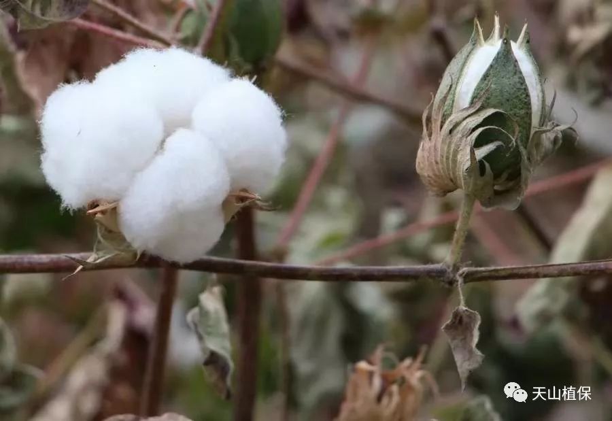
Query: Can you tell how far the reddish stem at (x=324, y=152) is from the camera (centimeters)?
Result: 51
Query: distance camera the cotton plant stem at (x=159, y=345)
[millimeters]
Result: 378
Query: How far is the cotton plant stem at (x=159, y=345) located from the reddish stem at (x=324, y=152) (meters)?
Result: 0.15
